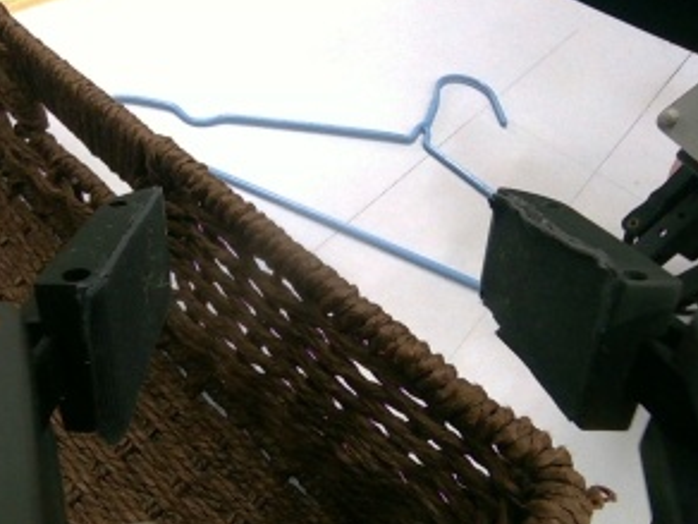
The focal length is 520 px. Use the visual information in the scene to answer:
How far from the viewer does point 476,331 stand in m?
0.282

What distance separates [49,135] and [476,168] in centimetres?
26.3

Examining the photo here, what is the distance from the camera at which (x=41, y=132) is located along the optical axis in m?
0.217

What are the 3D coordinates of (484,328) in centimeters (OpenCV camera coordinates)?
(7.1, 3.6, 28.4)

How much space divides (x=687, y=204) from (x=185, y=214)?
0.708 feet

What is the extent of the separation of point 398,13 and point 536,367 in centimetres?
44.4

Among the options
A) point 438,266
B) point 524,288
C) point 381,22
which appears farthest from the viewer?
point 381,22

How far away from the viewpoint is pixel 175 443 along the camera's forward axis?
20.7 centimetres

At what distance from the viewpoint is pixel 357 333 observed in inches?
5.26

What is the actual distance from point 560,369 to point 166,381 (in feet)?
0.581

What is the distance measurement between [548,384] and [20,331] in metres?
0.088

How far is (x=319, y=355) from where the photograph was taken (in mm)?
150

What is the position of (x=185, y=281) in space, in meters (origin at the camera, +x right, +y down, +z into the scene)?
(-0.060, 0.007, 0.185)

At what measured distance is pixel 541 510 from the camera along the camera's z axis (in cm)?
10.9

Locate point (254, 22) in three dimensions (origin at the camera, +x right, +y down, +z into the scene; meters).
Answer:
(-0.077, -0.194, 0.416)

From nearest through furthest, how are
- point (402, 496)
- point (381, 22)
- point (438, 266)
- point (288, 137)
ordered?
point (402, 496)
point (438, 266)
point (288, 137)
point (381, 22)

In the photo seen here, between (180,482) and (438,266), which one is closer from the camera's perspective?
(180,482)

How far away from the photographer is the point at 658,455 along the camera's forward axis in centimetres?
7.7

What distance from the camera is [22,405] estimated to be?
0.185 feet

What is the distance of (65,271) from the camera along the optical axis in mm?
74

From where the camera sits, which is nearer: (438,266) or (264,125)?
(438,266)

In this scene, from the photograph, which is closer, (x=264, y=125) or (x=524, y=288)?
(x=524, y=288)
